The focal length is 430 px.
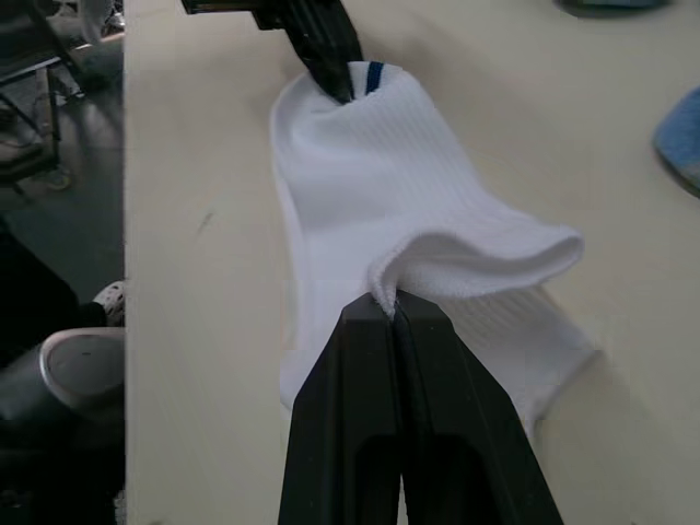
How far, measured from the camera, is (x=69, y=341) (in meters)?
0.31

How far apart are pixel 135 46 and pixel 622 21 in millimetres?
375

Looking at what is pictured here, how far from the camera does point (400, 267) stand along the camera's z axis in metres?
0.10

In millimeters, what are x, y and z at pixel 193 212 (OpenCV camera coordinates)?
(-82, -25, 223)

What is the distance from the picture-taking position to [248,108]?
0.27 meters

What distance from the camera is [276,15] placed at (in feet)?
0.79

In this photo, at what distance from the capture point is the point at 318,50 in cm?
22.5

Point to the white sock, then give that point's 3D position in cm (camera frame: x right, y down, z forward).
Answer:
(436, 208), at (3.5, -2.1, 17.1)

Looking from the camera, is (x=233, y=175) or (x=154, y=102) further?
(x=154, y=102)

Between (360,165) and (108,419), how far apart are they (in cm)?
25.1

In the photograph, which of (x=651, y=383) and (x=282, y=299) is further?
(x=282, y=299)

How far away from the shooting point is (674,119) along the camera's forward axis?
0.19 metres

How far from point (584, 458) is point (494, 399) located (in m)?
0.08

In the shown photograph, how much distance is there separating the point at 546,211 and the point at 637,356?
66mm

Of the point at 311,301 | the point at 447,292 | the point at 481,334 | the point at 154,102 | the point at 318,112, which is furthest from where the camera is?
the point at 154,102

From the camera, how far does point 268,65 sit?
305 mm

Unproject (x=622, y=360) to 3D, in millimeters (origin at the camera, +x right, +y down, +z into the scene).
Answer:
(87, 32, 135)

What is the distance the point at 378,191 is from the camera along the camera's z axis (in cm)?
18.7
